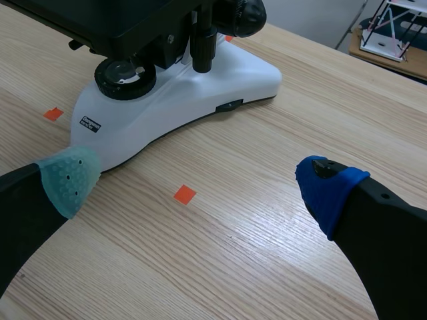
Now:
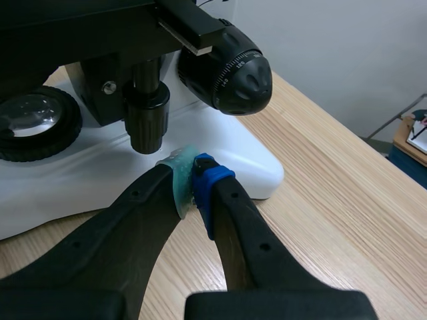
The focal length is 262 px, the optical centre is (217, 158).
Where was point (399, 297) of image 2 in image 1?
[372, 128]
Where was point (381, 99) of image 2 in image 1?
[330, 19]
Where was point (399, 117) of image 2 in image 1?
[349, 31]
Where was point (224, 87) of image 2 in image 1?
[240, 17]
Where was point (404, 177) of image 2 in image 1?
[360, 62]
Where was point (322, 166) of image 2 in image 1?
[303, 69]
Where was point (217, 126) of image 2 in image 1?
[230, 54]
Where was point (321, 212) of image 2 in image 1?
[312, 96]
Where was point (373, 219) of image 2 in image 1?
[346, 92]
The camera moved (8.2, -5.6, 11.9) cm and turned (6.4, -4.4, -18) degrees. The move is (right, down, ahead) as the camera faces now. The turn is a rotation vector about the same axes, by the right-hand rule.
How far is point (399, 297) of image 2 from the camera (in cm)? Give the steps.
In image 1: (372, 128)
Lens distortion: small
Without the rotation = (372, 128) rotated by (-6.4, 4.4, 18) degrees = (398, 211)
Disparity in y = 211 − 297 = -86 px
Pixels from centre = 211 − 158 = 53 px
Depth = (focal length × move down − pixels from centre × move ahead) / disparity = (262 × (-5.6) − 53 × 11.9) / (-86) = (-1467.2 − 630.7) / (-86) = -2097.9 / (-86) = 24.4 cm
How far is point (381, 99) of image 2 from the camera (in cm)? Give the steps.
In image 1: (330, 19)
Lens distortion: small
Without the rotation = (330, 19) rotated by (-6.4, 4.4, 18) degrees = (382, 93)
Disparity in y = 93 − 99 = -6 px, too small to triangulate
Depth by eye ≈ 109.4 cm
